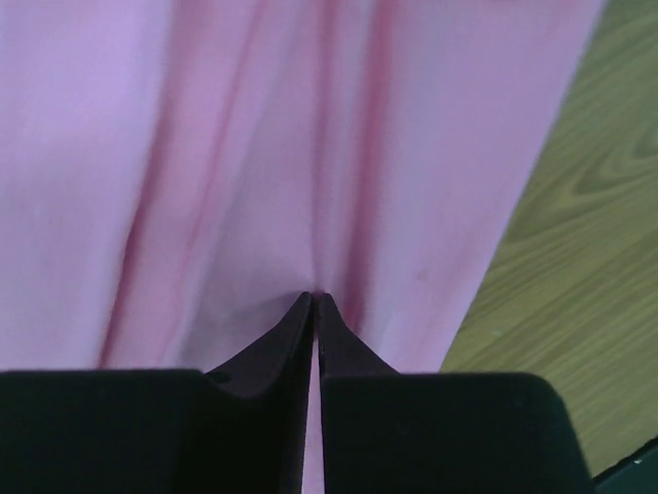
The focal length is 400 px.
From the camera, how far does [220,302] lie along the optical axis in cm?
14.2

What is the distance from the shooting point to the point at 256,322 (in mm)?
148

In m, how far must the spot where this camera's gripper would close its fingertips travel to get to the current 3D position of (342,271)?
0.016

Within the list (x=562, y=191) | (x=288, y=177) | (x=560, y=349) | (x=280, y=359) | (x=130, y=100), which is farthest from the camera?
(x=560, y=349)

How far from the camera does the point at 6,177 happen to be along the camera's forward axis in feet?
0.367

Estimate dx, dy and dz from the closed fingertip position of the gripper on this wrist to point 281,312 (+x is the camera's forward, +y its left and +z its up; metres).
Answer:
(0.000, 0.012, -0.004)

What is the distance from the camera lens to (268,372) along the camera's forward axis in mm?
78

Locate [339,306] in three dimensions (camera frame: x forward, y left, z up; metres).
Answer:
(0.154, -0.003, -0.021)

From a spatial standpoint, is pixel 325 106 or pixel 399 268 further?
pixel 399 268

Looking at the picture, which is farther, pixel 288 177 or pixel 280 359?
pixel 288 177

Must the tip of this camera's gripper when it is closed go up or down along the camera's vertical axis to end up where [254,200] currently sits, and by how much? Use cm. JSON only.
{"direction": "up", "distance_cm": 3.6}

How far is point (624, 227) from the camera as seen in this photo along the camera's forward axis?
18.1 cm

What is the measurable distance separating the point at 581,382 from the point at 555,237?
9.1 centimetres

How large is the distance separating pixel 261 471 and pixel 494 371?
161 millimetres

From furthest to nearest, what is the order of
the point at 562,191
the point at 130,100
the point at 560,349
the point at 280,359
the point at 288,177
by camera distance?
the point at 560,349
the point at 562,191
the point at 288,177
the point at 130,100
the point at 280,359

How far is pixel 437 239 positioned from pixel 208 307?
8.8cm

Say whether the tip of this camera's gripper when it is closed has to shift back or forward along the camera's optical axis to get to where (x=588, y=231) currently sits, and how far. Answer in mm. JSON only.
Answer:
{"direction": "forward", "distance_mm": 27}

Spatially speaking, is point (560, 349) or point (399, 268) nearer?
point (399, 268)

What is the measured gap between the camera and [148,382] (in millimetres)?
33

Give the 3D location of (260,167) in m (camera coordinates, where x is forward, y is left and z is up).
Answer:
(0.130, 0.023, 0.027)

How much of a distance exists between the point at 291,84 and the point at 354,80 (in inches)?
0.79

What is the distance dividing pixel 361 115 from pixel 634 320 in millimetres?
181

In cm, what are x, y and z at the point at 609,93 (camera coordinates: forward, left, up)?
(15.5, -10.8, 6.2)

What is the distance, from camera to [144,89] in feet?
0.371

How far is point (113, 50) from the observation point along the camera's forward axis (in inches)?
4.26

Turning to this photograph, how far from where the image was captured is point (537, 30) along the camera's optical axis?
0.136 m

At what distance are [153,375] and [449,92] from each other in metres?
0.133
